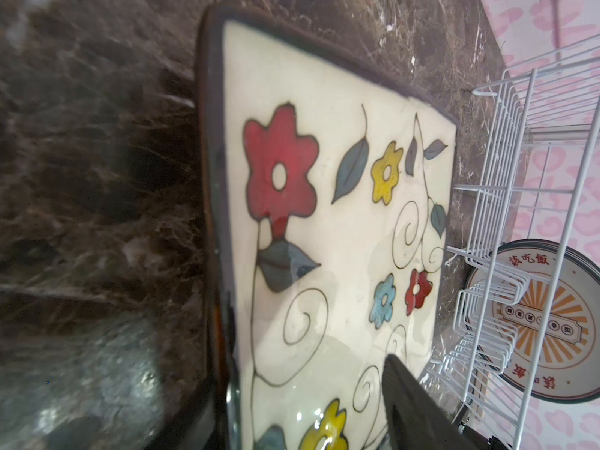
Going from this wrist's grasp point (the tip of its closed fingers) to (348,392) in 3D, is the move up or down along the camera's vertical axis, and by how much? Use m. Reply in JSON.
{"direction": "down", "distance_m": 0.040}

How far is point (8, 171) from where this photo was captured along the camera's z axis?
0.075 meters

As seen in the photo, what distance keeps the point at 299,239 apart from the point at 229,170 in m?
0.038

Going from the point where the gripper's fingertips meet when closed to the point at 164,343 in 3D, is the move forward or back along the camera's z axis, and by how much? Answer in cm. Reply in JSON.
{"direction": "forward", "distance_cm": 1.9}

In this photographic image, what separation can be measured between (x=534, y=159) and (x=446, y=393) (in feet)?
2.359

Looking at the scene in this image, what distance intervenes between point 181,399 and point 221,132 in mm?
119

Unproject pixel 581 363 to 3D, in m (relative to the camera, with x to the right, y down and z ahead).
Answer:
(0.342, 0.156, 0.295)

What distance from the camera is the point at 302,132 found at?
9.4cm

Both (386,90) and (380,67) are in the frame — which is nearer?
(386,90)

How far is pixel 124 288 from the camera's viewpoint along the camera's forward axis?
99 millimetres

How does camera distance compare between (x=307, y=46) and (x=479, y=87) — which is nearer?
(x=307, y=46)

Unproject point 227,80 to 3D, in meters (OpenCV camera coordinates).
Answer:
(-0.021, -0.039, 0.073)

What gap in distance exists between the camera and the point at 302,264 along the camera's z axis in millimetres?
104

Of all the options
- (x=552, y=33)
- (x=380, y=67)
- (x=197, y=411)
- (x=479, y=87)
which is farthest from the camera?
(x=552, y=33)

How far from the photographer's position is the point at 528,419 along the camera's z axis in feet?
2.535

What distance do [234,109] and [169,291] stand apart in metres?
0.078

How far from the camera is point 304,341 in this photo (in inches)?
4.40

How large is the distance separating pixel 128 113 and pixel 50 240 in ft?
0.153

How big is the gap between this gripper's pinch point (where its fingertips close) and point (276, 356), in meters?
0.013

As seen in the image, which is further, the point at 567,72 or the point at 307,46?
the point at 567,72

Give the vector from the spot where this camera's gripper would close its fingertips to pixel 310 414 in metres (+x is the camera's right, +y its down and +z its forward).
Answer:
(0.003, 0.034, 0.027)

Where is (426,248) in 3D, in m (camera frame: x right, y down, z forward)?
(0.102, 0.018, 0.199)

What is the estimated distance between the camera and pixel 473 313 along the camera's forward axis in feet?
1.417

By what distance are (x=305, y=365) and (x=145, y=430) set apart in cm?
7.6

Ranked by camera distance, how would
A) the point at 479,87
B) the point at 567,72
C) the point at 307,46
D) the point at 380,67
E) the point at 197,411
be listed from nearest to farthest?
the point at 197,411 → the point at 307,46 → the point at 380,67 → the point at 479,87 → the point at 567,72

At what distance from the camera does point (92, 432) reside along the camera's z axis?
101 mm

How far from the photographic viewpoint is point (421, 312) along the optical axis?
214 millimetres
